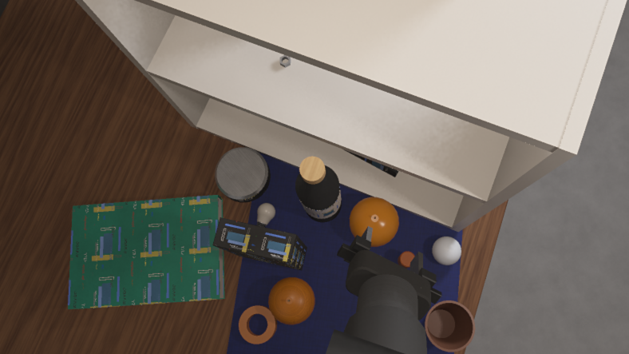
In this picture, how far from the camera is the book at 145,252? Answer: About 81.7 centimetres.
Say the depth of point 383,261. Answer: About 45.5 centimetres.
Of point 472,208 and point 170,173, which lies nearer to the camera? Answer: Point 472,208.
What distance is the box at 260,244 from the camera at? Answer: About 66.7 centimetres.
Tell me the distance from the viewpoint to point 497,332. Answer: About 135.3 centimetres.
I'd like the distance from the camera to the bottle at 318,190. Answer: About 66.8 centimetres.
